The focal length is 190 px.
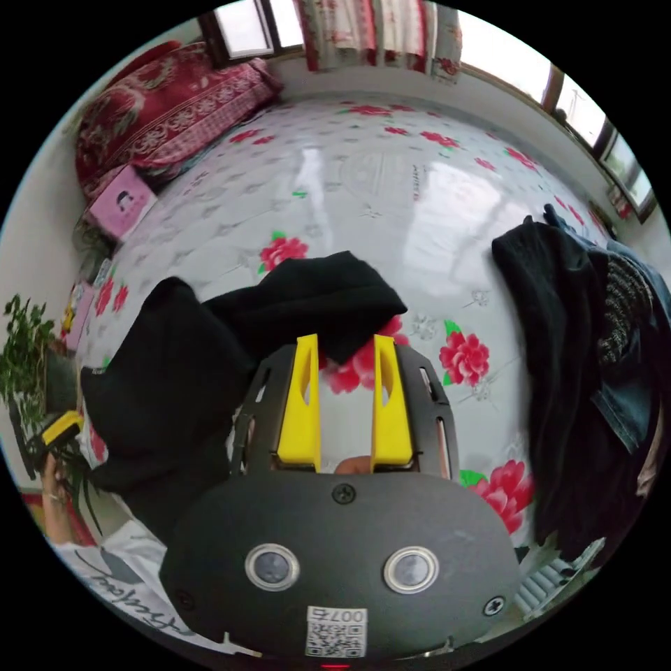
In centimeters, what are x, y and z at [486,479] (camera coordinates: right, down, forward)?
(24.2, 21.3, 20.9)

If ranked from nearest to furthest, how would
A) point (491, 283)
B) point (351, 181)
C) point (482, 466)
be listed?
point (482, 466)
point (491, 283)
point (351, 181)

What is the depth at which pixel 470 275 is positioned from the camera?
0.944ft

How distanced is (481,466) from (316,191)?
61.0cm

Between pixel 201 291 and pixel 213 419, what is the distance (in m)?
0.24

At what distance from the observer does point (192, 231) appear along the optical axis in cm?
36.5

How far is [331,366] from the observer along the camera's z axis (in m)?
0.27

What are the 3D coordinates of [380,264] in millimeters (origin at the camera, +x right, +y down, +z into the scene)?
(76, -133, 302)

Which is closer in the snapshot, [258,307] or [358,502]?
[358,502]

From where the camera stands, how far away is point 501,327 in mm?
262

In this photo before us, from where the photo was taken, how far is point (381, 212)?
0.33m

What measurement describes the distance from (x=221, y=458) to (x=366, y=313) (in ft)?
0.91

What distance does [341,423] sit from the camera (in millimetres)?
253

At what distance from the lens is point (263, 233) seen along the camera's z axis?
33.8 centimetres

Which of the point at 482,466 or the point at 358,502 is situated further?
the point at 482,466

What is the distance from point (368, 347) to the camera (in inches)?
10.77

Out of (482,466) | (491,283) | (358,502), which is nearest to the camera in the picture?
(358,502)

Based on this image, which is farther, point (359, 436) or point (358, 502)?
point (359, 436)

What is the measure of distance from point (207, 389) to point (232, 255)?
26.1cm

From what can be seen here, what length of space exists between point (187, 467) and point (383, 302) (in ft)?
1.23

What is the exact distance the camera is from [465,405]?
0.24 m

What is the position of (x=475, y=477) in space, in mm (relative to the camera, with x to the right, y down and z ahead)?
(218, 204, 213)

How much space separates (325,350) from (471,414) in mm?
238
